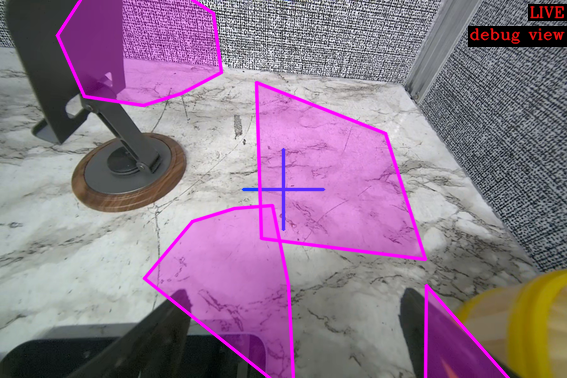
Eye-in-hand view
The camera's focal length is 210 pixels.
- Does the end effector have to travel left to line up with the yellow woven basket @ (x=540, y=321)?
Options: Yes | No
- No
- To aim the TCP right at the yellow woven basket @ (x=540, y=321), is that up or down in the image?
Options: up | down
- down
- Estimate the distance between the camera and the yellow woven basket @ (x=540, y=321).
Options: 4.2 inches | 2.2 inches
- 4.2 inches
